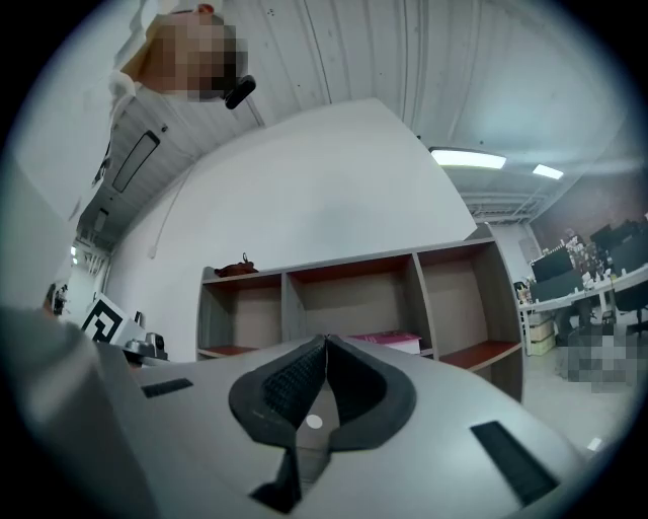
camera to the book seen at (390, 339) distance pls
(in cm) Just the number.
26.3
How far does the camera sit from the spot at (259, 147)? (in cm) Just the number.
95.4
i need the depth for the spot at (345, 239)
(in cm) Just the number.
51.3
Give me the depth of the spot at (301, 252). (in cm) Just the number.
53.6
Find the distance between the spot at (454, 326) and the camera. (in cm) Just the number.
33.2
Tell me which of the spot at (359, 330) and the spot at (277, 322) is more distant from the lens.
spot at (277, 322)
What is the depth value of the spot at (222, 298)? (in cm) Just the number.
49.3
